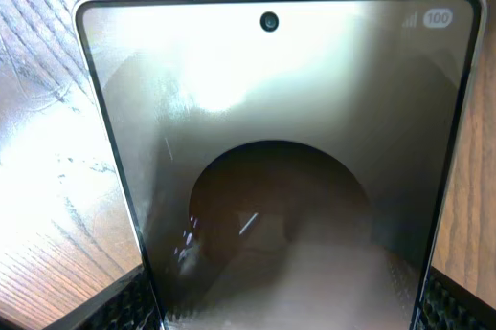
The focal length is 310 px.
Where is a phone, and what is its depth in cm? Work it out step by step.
Pixel: (282, 103)
Opposite edges: (118, 171), (448, 171)
Size in the image = 448 − 118 = 330 px
Actual size ≈ 7.8 cm
Distance = focal length × actual size ÷ size in the image = 310 × 7.8 ÷ 330 = 7.3 cm
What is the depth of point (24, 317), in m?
0.278
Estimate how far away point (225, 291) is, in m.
0.086
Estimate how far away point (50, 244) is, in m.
0.239
